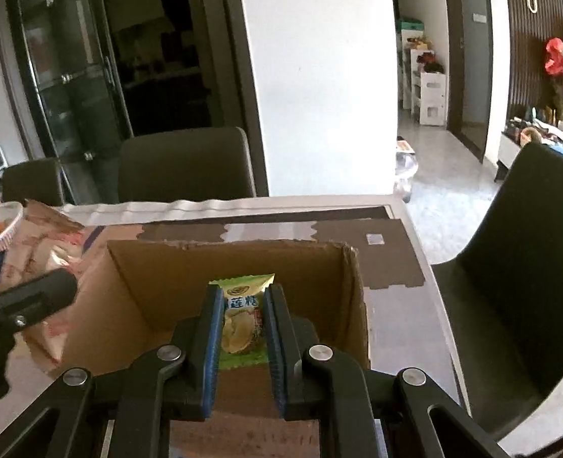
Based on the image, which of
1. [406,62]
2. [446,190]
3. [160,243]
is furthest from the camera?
[406,62]

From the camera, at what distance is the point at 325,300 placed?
282 mm

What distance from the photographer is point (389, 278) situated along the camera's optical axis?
409mm

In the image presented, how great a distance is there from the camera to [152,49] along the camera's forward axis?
1.295 m

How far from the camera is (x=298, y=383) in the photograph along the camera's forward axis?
2.87 inches

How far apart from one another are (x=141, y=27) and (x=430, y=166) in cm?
224.6

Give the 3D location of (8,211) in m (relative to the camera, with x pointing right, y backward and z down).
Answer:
(-0.674, -0.554, -0.032)

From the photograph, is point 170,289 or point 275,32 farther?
point 275,32

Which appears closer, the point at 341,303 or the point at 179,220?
the point at 341,303

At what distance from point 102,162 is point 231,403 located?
1.770 m

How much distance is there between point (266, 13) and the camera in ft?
3.247

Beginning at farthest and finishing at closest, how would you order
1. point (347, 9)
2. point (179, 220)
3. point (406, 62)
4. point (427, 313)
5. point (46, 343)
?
point (406, 62) → point (347, 9) → point (179, 220) → point (427, 313) → point (46, 343)

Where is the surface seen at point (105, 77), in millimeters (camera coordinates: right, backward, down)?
(-894, -1281, -782)

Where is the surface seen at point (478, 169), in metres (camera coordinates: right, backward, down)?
(1.666, -2.194, -0.458)

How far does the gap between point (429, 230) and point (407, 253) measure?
136.8 cm

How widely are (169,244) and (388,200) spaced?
0.440 meters

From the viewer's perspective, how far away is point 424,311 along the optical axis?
13.94 inches

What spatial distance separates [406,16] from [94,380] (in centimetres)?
461.5

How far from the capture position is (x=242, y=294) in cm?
12.0

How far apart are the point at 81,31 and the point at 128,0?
0.302 metres

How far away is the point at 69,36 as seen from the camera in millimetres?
1140

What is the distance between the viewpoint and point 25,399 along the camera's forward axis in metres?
0.249

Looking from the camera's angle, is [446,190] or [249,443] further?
[446,190]
